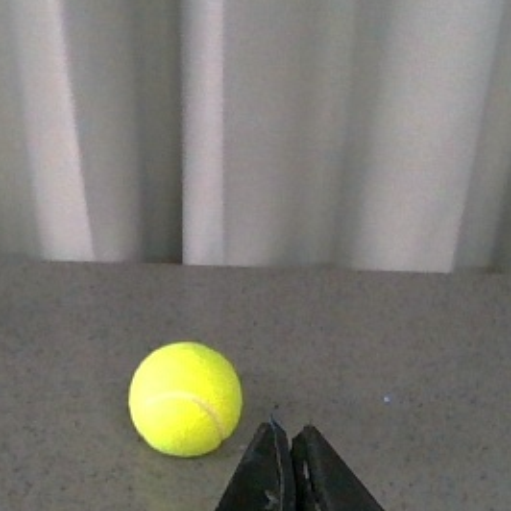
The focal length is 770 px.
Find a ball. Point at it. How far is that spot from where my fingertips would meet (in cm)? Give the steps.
Where the fingertips would meet: pixel (268, 446), depth ~ 10.0 cm
Ball: pixel (183, 389), depth ~ 43.3 cm
Ahead = object depth - fingertip depth = 43.3 - 10.0 = 33.3 cm
Right of the fingertips ~ -2.2 cm
Down from the fingertips ~ 4.2 cm
Total distance = sqrt(ahead**2 + right**2 + down**2) = sqrt(33.3**2 + (-2.2)**2 + 4.2**2) = 33.6 cm
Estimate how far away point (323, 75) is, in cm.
60.2
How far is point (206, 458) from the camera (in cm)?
46.7
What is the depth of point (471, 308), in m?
0.61
